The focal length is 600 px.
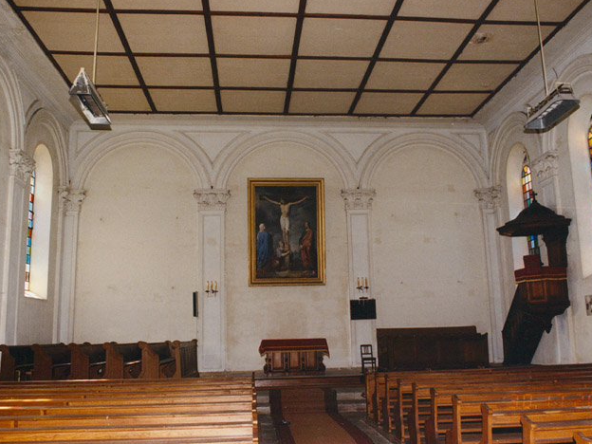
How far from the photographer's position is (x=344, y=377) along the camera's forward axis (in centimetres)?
1090

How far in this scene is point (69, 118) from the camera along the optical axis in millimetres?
13117

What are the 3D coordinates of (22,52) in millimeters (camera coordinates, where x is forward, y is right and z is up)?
(10123, -4608, 2852)

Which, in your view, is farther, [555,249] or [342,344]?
[342,344]

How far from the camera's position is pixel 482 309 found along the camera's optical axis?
13488mm

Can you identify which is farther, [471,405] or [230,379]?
[230,379]

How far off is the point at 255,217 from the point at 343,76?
12.5 feet

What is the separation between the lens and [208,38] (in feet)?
32.5

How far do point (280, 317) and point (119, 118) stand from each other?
5.71m

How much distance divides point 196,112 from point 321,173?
3130mm

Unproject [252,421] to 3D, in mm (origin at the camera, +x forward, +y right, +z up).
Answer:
(3782, -271, -1257)

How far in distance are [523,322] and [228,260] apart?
624 centimetres

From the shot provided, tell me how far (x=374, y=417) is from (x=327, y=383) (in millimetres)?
2319

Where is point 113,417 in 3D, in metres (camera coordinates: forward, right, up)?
(4.01, -1.21, -1.30)

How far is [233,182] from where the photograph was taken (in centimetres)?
1369

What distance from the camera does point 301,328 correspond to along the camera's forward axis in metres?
13.1

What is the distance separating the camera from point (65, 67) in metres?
10.9

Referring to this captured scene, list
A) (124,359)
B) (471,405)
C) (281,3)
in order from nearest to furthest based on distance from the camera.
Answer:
(471,405), (281,3), (124,359)

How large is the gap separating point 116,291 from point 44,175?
285 centimetres

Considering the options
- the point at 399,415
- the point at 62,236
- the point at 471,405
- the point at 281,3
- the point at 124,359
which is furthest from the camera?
the point at 62,236

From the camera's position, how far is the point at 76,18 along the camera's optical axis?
922 centimetres

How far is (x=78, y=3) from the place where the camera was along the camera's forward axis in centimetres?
877

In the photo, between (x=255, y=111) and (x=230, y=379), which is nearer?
(x=230, y=379)
